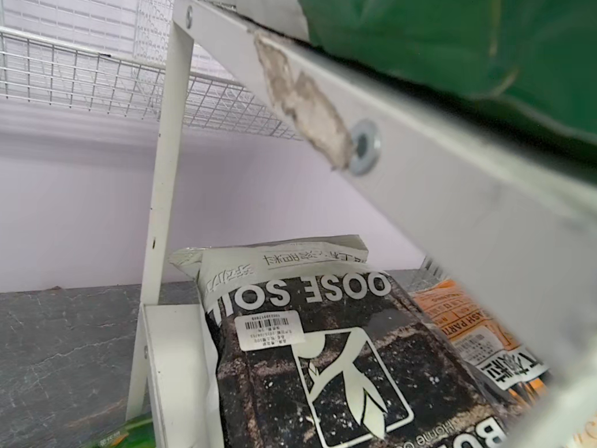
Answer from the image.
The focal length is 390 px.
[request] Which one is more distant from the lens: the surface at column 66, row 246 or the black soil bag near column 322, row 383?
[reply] surface at column 66, row 246
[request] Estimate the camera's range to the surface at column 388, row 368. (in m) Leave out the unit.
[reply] 0.200
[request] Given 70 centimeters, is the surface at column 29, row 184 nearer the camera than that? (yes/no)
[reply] yes
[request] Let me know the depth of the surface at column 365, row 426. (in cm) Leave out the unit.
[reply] 17.2
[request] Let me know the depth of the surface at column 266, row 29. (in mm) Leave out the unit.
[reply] 97
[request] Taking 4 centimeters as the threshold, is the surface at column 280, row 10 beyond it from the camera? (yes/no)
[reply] yes
